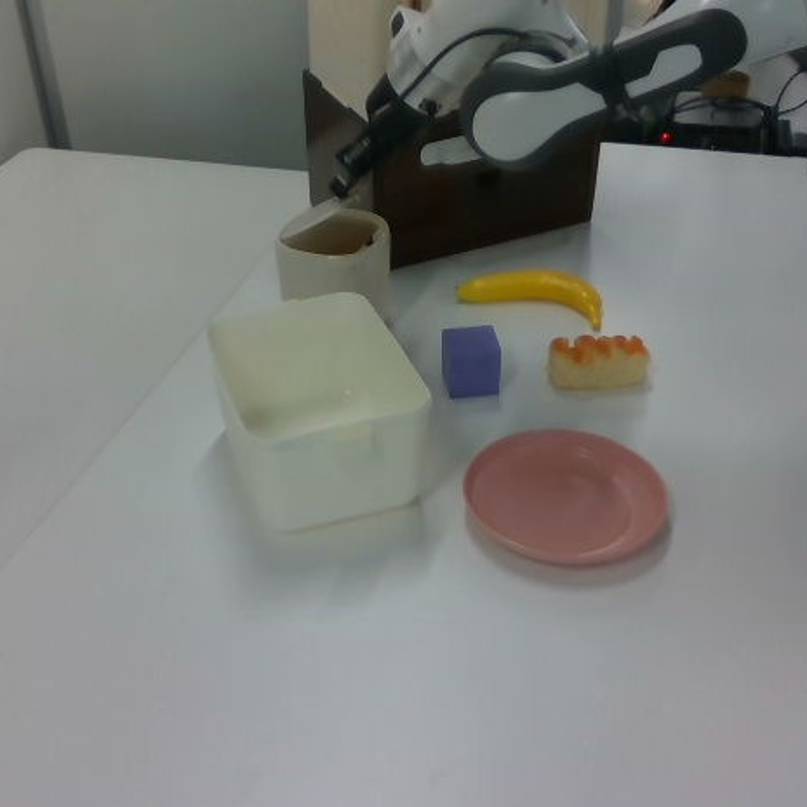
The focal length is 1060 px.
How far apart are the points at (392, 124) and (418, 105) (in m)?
0.045
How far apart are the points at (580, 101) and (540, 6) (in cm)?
12.2
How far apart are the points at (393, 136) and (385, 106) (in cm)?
3.4
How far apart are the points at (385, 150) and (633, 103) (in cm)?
31.9
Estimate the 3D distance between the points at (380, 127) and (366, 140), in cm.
2.5
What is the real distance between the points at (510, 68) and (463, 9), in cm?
8.6
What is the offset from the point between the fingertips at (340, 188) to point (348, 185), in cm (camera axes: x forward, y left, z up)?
-2.0, -1.0, 0.0
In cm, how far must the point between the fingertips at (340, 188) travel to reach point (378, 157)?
9.2
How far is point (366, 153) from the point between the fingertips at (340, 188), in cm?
10.0
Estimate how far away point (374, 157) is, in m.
1.207
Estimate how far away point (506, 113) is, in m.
0.981
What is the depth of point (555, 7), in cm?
101.8
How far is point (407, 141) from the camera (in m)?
1.166
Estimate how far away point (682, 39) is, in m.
0.902
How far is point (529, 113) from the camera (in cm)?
97.5
